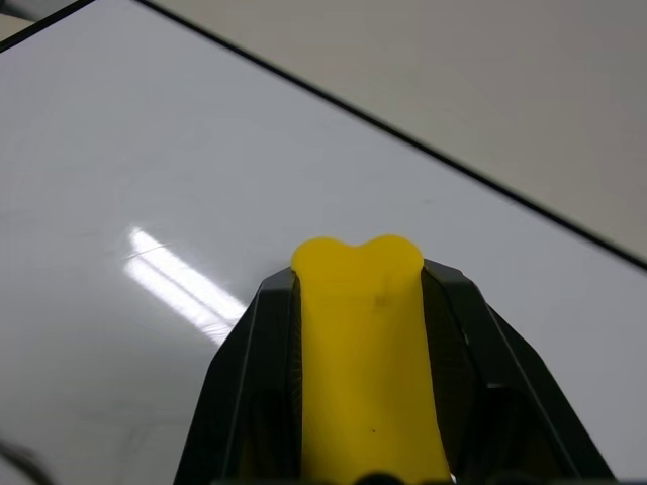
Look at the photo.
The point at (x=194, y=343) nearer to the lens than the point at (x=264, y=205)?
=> Yes.
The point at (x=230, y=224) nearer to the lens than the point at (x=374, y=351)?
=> No.
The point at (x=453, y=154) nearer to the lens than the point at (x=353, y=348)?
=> No.
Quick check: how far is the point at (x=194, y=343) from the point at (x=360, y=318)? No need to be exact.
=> roughly 6 centimeters
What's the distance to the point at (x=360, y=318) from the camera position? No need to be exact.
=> Its depth is about 9 centimeters.
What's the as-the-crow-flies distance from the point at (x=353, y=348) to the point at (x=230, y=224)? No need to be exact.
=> I'd say 7 centimeters.
